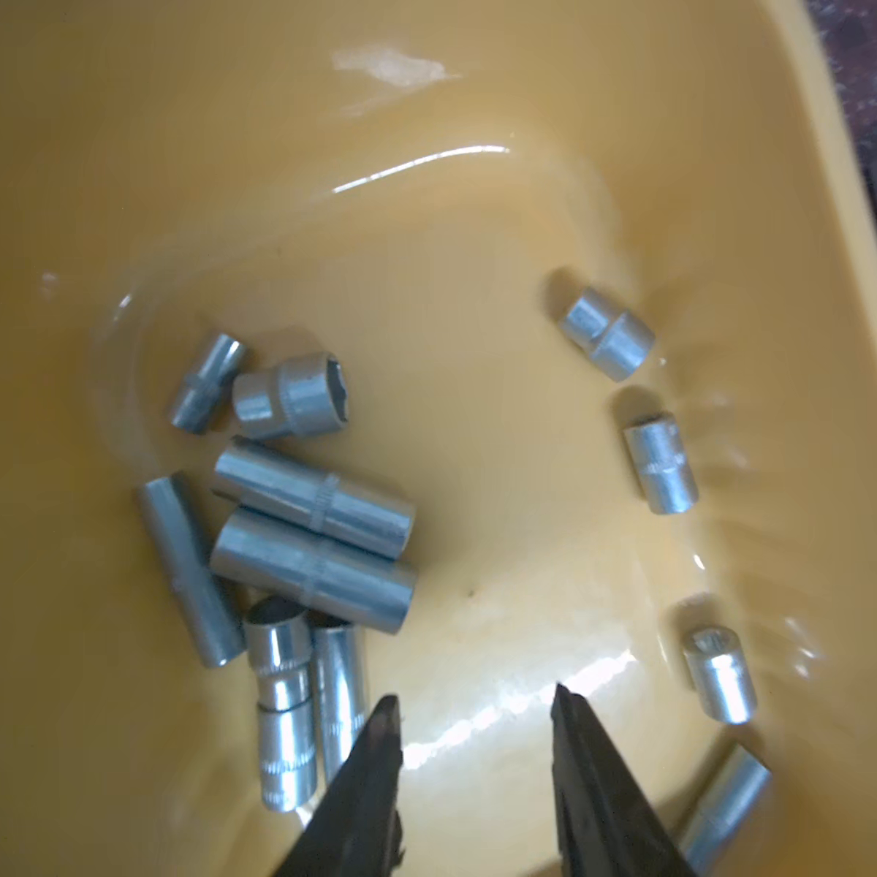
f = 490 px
(1) Estimate how much forward motion is left before the fingertips draw level with the yellow storage box seen at <6, 190>.
a: 8mm
b: 32mm
c: 64mm
d: 16mm
Solution: b
(2) wrist camera vertical offset from the tool axis to the yellow storage box seen at <6, 190>
a: up: 85mm
b: down: 85mm
Solution: a
(3) Give me the side offset to the yellow storage box seen at <6, 190>, measured from the fingertips.
a: right: 82mm
b: left: 82mm
Solution: b
